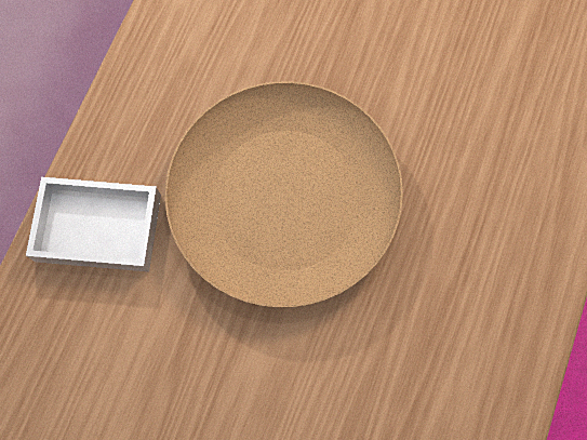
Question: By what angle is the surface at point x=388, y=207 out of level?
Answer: About 37 degrees.

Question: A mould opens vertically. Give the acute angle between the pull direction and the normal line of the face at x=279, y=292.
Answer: About 30 degrees.

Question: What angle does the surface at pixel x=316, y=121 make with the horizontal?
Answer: About 23 degrees.

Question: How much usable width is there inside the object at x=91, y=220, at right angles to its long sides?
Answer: About 73 millimetres.

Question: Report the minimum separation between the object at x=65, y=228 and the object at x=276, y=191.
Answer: About 12 millimetres.

